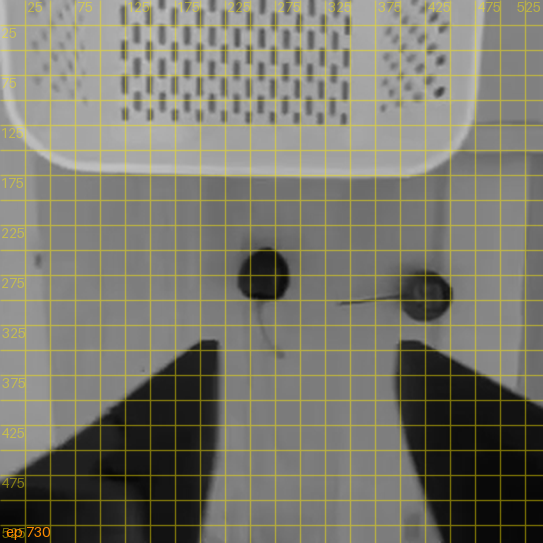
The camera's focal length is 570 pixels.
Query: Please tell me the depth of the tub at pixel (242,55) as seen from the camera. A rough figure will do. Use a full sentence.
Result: In this image, the depth of the tub at pixel (242,55) is roughly 0.25 m.
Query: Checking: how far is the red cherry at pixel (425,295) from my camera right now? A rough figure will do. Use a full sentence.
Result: The distance between the camera and the red cherry at pixel (425,295) comes out to 0.26 m.
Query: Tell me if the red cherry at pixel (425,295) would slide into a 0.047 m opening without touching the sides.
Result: Yep.
